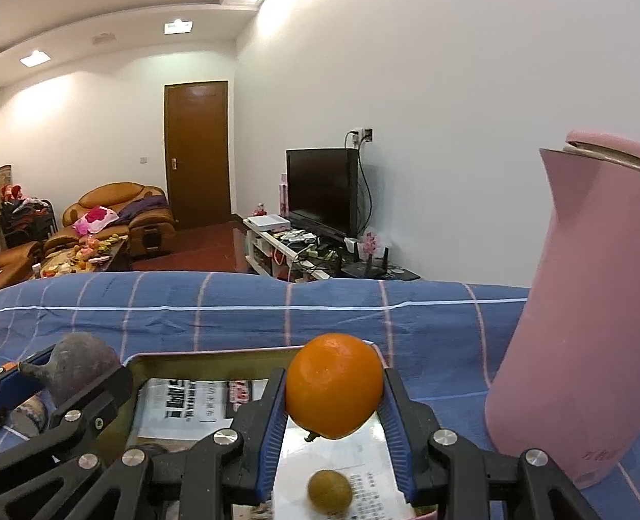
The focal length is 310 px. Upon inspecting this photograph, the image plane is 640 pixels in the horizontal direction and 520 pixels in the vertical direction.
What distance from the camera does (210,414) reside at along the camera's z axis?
212 mm

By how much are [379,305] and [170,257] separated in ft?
10.509

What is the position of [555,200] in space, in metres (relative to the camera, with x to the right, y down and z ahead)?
(0.127, -0.037, 0.135)

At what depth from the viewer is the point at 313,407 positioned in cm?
9.4

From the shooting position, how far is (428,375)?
24.7 centimetres

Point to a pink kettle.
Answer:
[619,313]

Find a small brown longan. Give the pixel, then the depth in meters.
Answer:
[329, 491], 0.137 meters

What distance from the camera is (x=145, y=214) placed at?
2.966 meters

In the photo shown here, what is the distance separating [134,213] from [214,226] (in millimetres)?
1329

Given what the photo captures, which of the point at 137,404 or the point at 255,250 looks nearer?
the point at 137,404

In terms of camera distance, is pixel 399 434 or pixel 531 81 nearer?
pixel 399 434

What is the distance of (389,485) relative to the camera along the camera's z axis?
15.2 centimetres

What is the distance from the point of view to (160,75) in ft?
10.914

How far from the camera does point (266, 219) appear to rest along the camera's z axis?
7.355 ft

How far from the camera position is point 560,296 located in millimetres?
138

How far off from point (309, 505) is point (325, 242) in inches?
59.81

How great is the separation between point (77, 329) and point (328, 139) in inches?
73.23

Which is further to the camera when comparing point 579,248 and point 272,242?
point 272,242

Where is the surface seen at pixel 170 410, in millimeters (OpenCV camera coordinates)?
(-122, 116, 209)

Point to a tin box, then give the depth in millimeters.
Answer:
(206, 358), 224 millimeters
